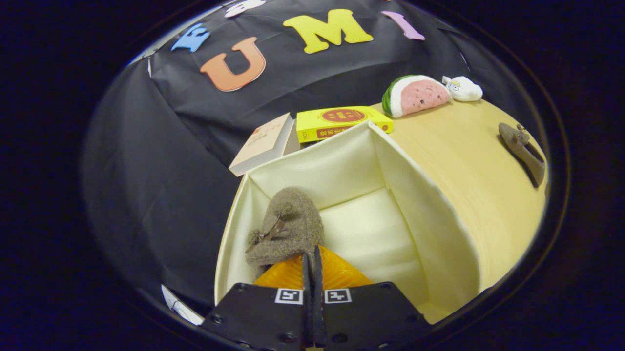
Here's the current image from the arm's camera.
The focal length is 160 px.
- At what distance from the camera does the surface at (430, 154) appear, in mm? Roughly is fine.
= 288
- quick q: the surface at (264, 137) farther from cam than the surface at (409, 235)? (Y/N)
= Y
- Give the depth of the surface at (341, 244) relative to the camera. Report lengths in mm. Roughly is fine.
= 216
